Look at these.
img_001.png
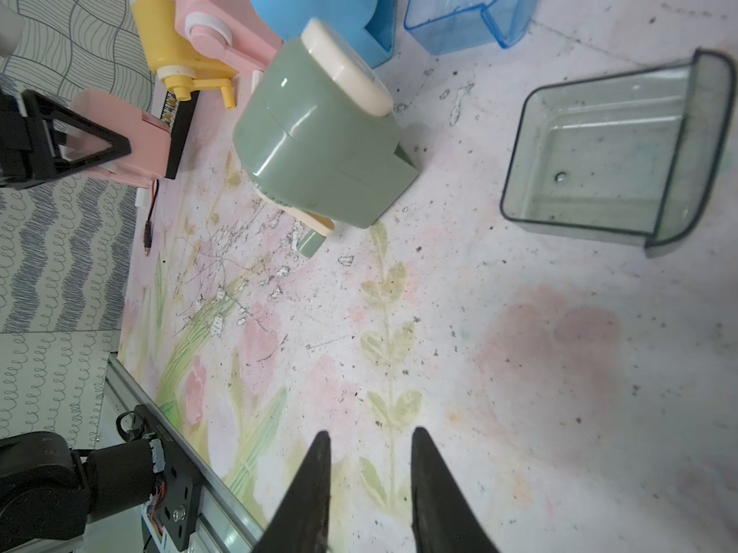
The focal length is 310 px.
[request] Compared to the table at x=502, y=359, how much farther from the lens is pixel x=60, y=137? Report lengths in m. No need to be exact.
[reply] About 0.14 m.
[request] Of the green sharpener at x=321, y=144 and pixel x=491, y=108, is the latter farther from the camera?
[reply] Yes.
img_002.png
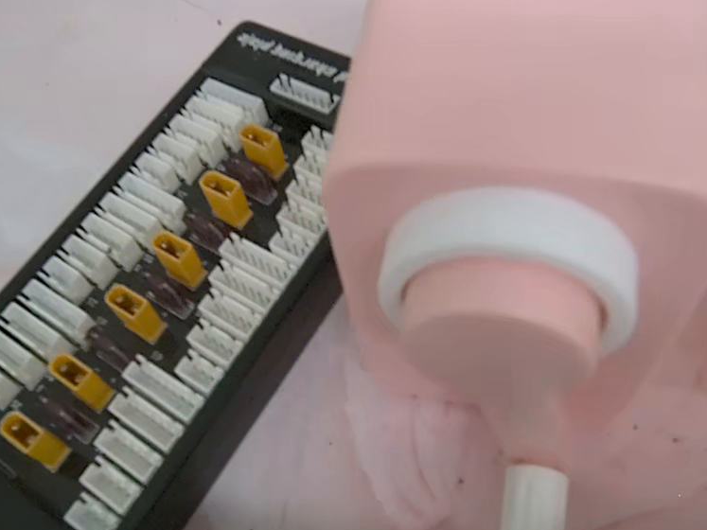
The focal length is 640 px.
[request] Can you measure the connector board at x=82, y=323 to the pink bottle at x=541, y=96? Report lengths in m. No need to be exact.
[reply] About 0.11 m.
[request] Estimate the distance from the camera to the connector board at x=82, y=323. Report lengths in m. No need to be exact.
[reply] About 0.15 m.
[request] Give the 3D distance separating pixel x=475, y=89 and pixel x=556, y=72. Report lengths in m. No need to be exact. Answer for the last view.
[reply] About 0.01 m.
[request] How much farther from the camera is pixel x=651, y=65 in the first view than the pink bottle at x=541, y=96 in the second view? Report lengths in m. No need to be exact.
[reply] 0.04 m.
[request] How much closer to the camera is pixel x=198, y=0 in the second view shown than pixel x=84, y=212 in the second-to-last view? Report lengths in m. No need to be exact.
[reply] 0.29 m.
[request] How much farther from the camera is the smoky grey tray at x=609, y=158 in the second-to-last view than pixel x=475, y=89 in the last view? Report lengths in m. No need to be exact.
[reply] 0.04 m.
